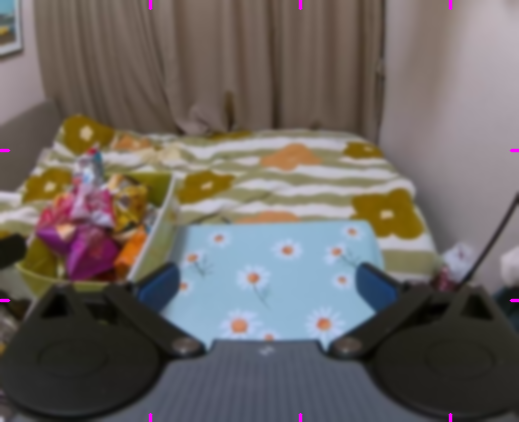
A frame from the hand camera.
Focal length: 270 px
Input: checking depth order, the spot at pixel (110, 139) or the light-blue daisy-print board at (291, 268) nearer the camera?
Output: light-blue daisy-print board at (291, 268)
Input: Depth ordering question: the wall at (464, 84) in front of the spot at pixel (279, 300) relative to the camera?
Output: No.
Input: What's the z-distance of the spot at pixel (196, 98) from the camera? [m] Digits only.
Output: 1.437
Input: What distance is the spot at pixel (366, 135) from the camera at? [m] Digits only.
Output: 1.551
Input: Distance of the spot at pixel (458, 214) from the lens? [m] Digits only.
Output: 0.841
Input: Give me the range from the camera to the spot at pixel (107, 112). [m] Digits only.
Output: 1.486
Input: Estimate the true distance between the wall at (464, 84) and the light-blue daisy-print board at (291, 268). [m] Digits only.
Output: 0.898
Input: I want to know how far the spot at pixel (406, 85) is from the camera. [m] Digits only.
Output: 1.118
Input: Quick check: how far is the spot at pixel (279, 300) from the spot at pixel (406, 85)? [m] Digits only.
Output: 1.235
